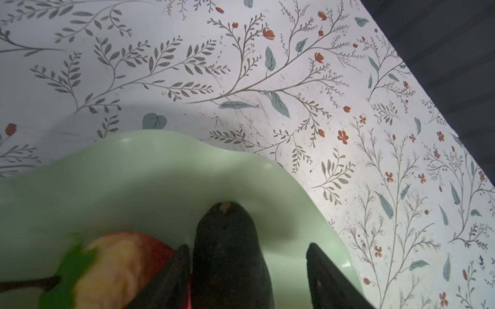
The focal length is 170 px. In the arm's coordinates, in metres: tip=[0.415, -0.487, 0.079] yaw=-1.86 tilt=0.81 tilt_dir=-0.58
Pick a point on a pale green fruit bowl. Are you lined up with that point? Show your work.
Pale green fruit bowl: at (147, 180)
Where the gripper would land if lowered vertically: (226, 239)
Gap right in the picture ≈ -0.055 m
Gap up in the picture ≈ 0.037 m
Picture right, in the arm's axes = (cos(yaw), sin(yaw)) = (cos(-1.86), sin(-1.86)) = (-0.285, -0.958)
Picture up, in the arm's axes = (-sin(yaw), cos(yaw)) = (0.958, -0.285)
Move = gap right * picture right + gap up * picture up = -0.055 * (-0.285, -0.958) + 0.037 * (0.958, -0.285) = (0.051, 0.042) m
New position = tip + move = (0.415, -0.487) + (0.051, 0.042) = (0.466, -0.445) m
Distance to move = sqrt(0.051^2 + 0.042^2) = 0.066 m
Lined up (within 0.02 m)? 0.066 >= 0.02, so no
